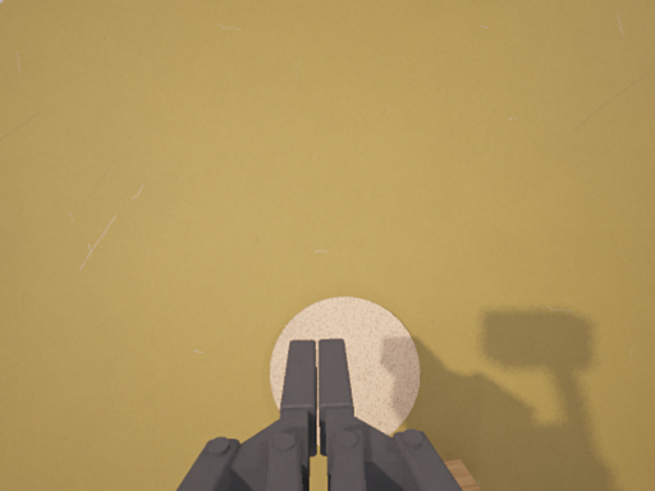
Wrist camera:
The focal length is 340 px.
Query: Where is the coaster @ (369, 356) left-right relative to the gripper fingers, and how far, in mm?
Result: 32 mm to the right
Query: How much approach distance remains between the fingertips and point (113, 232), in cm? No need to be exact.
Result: about 11 cm
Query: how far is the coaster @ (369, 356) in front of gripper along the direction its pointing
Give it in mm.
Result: about 79 mm
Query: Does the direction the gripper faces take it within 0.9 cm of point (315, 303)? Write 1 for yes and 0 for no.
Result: 0
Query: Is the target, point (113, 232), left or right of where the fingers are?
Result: left
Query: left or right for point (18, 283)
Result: left
